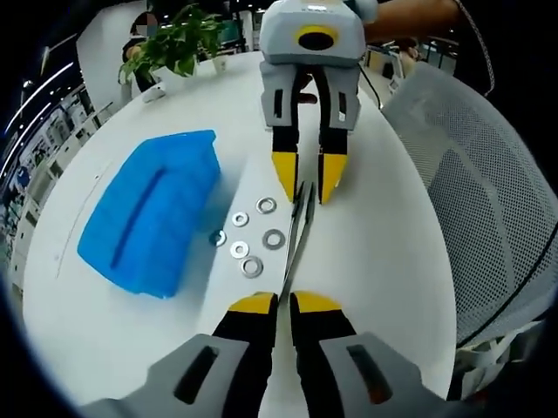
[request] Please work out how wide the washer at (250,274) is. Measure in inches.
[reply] 0.7 inches.
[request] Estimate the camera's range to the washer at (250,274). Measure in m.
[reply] 0.136 metres.
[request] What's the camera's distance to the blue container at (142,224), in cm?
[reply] 16.5 centimetres.
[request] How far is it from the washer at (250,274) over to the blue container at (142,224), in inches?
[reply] 5.6 inches.
